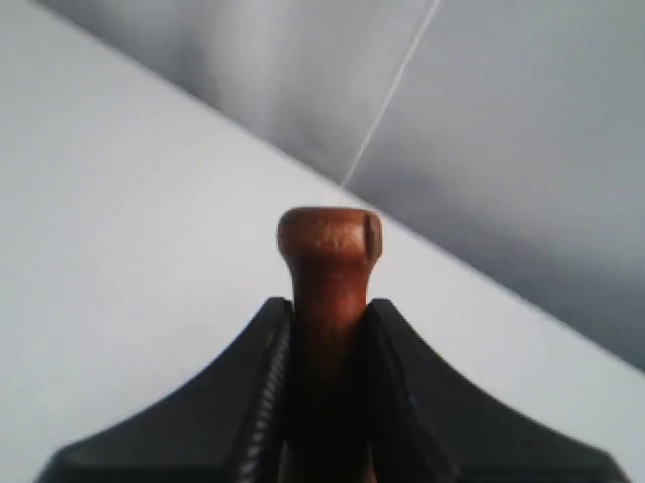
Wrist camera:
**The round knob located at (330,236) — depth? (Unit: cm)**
10.7 cm.

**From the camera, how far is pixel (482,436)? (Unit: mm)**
61 mm.

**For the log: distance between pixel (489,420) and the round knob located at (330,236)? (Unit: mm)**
51 mm.

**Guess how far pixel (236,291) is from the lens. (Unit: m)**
0.443 m.

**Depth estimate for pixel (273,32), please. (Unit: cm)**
63.7 cm.

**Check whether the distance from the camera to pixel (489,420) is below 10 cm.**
Yes.

